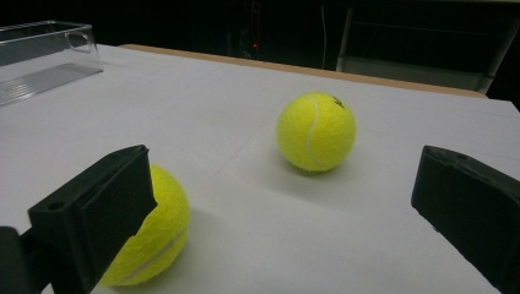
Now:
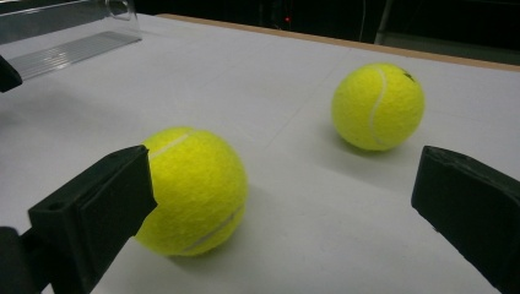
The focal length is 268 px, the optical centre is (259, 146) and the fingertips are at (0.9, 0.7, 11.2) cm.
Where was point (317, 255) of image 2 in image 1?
[259, 274]
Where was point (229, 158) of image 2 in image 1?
[169, 188]
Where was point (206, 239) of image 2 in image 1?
[146, 267]
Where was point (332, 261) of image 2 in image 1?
[273, 279]
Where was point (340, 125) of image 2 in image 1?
[284, 150]
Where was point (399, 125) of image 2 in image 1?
[332, 148]
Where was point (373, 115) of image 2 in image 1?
[309, 140]
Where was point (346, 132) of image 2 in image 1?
[290, 156]
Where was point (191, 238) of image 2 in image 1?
[129, 267]
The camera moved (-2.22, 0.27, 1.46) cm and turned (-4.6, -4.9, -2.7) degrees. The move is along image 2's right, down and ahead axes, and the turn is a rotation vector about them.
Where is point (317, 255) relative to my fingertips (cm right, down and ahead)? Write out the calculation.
In image 1: (259, 274)
Lens distortion: small
Corrected for the turn = (259, 274) rotated by (4.6, 4.9, 2.7) degrees = (276, 249)
Disparity in x = 276 - 317 = -41 px
Pixels from centre = 276 - 259 = 17 px
Depth = (focal length * move right - pixels from centre * move ahead) / disparity = (268 * (-2.22) - 17 * 1.46) / (-41) = (-594.96 - 24.82) / (-41) = -619.78 / (-41) = 15.1 cm
Right of the camera = (x - centre x) * depth / focal length = (317 - 259) * 15.1 / 268 = 3.3 cm
Down from the camera = (y - centre y) * depth / focal length = (255 - 146) * 15.1 / 268 = 6.1 cm
From the fingertips = (right, down, depth) - fingertips = (3.3, 6.1, 15.1) - (0.9, 0.7, 11.2) = (2.4, 5.4, 3.9) cm
Between the fingers? no
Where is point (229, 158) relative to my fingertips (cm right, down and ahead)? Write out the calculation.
In image 1: (169, 188)
Lens distortion: small
Corrected for the turn = (169, 188) rotated by (4.6, 4.9, 2.7) degrees = (193, 162)
Disparity in x = 193 - 229 = -36 px
Pixels from centre = 193 - 259 = -66 px
Depth = (focal length * move right - pixels from centre * move ahead) / disparity = (268 * (-2.22) - (-66) * 1.46) / (-36) = (-594.96 - (-96.36)) / (-36) = -498.6 / (-36) = 13.9 cm
Right of the camera = (x - centre x) * depth / focal length = (229 - 259) * 13.9 / 268 = -1.6 cm
Down from the camera = (y - centre y) * depth / focal length = (158 - 146) * 13.9 / 268 = 0.6 cm
From the fingertips = (right, down, depth) - fingertips = (-1.6, 0.6, 13.9) - (0.9, 0.7, 11.2) = (-2.5, -0.1, 2.7) cm
Between the fingers? no
